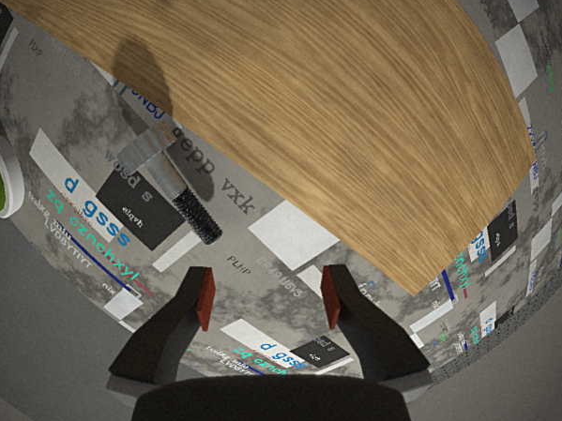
Would you say the end effector should go up or down, in its camera view, to point directly at the bolt located at (168, 178)?
up
Would you say the end effector should go up or down, in its camera view, to point directly at the surface at (104, 111)?
up
Would you say the end effector should go up or down, in its camera view, to point directly at the surface at (168, 282)?
down
Would you say the end effector should go up or down, in its camera view, to point directly at the surface at (337, 127)?
up
